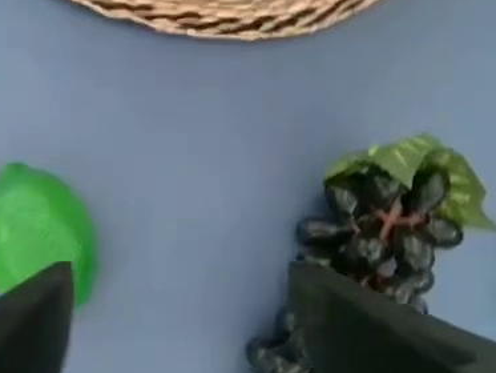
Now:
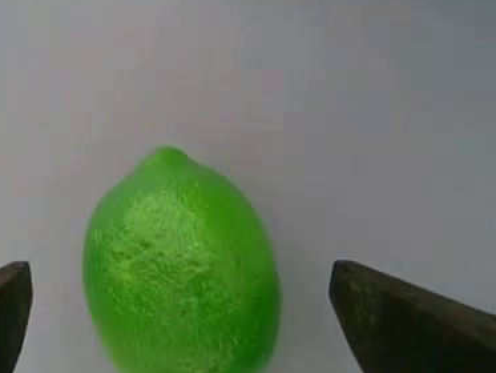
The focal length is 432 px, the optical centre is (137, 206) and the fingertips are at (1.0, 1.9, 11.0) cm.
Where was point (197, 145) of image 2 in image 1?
[33, 154]
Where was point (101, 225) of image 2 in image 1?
out of view
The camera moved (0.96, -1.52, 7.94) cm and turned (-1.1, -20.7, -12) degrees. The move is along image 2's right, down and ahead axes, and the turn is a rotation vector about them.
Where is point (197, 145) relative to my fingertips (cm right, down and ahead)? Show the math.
In image 1: (33, 154)
Lens distortion: small
Without the rotation = (33, 154) rotated by (1.1, 20.7, 12) degrees = (204, 142)
Parallax in x = 204 - 197 = 7 px, too small to triangulate
Depth ≈ 14.9 cm
Right of the camera = (x - centre x) * depth / focal length = (197 - 137) * 14.9 / 432 = 2.1 cm
Down from the camera = (y - centre y) * depth / focal length = (145 - 206) * 14.9 / 432 = -2.1 cm
Offset = (right, down, depth) - fingertips = (2.1, -2.1, 14.9) - (1.0, 1.9, 11.0) = (1.1, -4.0, 3.9) cm
Between the fingers? no
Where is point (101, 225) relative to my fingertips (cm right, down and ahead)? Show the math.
In image 1: out of view, so can't triangulate
Depth ≈ 11.9 cm
Right of the camera = (x - centre x) * depth / focal length = (101 - 137) * 11.9 / 432 = -1.0 cm
Down from the camera = (y - centre y) * depth / focal length = (225 - 206) * 11.9 / 432 = 0.5 cm
Offset = (right, down, depth) - fingertips = (-1.0, 0.5, 11.9) - (1.0, 1.9, 11.0) = (-2.0, -1.4, 0.9) cm
Between the fingers? maybe
